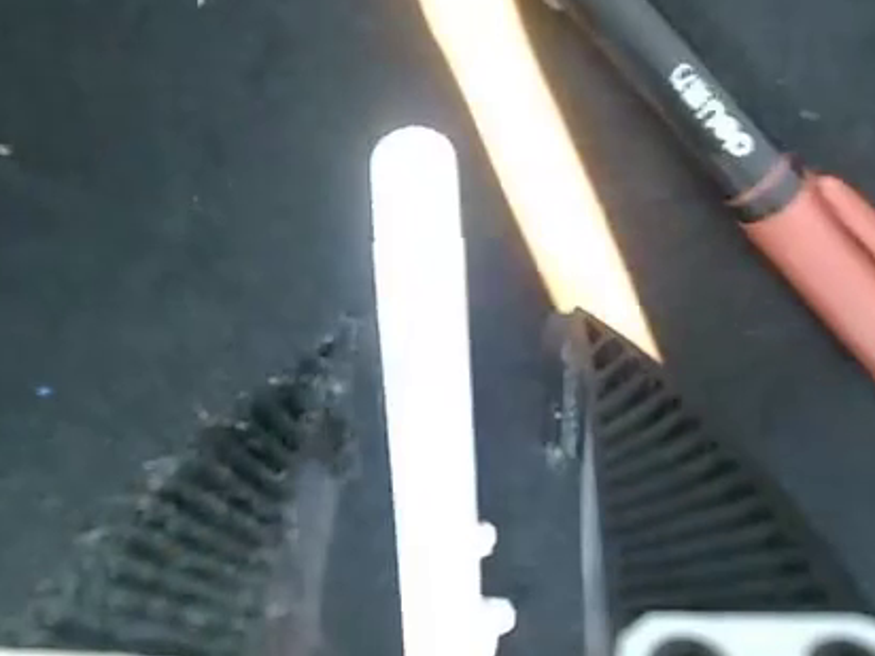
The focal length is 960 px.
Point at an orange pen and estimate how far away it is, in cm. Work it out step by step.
Location: (502, 122)
Endpoints: (479, 135), (557, 102)
Apparent span = √((557 − 479)² + (135 − 102)²) = 85 px
True span ≈ 1.2 cm
Depth = focal length × true span ÷ apparent span = 960 × 1.2 ÷ 85 = 13.6 cm
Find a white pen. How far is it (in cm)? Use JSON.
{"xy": [423, 260], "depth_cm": 12.3}
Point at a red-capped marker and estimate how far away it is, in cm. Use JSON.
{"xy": [640, 47], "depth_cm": 12.9}
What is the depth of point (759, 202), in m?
0.132
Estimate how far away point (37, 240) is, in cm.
13.5
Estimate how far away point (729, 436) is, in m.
0.107
